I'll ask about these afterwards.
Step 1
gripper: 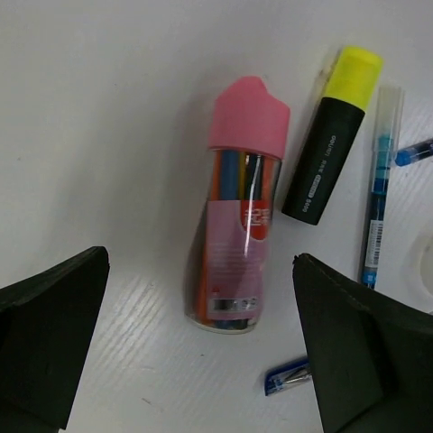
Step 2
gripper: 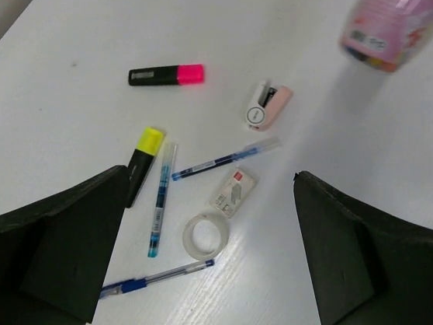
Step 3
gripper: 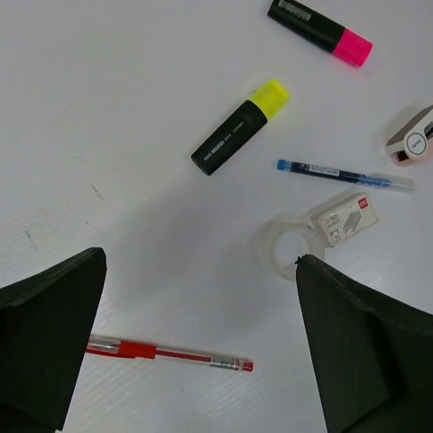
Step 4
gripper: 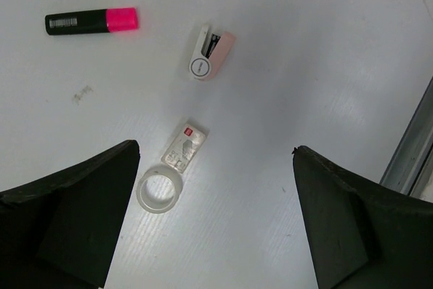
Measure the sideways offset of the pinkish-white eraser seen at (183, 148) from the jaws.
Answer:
44 mm left.
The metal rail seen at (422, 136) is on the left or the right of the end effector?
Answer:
Right.
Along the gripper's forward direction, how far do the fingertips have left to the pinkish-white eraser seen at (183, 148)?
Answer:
About 104 mm.
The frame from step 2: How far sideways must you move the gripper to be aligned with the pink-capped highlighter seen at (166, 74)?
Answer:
70 mm left.
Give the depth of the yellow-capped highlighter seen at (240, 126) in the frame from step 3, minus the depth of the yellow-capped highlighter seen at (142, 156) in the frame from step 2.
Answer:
-78 mm.
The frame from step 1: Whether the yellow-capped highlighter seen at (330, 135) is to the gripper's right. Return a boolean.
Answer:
True
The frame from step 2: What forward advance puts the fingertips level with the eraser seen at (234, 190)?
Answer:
About 102 mm.
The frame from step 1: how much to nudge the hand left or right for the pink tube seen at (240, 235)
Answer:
20 mm right.
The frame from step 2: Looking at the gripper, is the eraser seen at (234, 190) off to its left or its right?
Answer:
Right.
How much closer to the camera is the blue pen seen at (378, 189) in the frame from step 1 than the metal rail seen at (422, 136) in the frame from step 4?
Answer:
157 mm.
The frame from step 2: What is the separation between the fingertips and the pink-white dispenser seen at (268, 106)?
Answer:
About 237 mm.
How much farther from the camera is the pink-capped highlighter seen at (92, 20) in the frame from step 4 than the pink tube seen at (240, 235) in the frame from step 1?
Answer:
150 mm.
